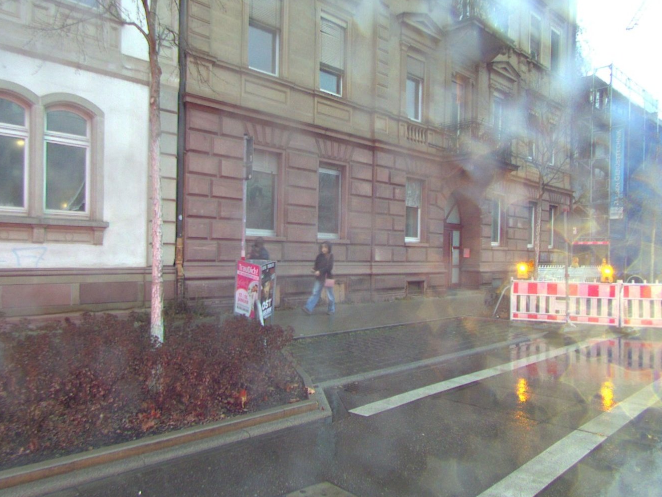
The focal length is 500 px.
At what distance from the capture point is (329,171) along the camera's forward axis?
43.3ft

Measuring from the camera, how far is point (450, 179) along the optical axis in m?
16.9

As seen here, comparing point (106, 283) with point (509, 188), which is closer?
point (106, 283)

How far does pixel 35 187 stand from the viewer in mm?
7859

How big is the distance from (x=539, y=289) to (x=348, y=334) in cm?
528

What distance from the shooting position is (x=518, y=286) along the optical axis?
39.8ft

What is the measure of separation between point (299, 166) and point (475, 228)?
29.6 ft

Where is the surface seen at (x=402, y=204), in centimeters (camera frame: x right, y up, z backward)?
(205, 122, -1499)

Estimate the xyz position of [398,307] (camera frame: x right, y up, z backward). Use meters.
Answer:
(1.65, -1.41, -12.60)

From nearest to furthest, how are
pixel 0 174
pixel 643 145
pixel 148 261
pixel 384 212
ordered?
pixel 0 174, pixel 148 261, pixel 384 212, pixel 643 145

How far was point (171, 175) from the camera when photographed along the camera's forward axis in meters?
9.60

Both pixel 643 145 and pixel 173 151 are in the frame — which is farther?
pixel 643 145

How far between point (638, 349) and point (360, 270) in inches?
249

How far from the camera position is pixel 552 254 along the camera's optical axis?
23.1 meters

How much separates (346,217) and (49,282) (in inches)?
303

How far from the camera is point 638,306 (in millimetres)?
11461

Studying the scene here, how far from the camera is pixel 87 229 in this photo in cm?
849

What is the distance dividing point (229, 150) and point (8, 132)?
4.24 m

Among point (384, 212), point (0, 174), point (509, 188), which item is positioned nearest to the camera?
point (0, 174)

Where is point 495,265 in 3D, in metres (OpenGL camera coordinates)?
(5.99, -0.61, -19.17)

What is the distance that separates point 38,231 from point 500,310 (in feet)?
33.6

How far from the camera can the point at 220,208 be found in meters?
10.4

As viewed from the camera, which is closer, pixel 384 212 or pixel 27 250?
pixel 27 250
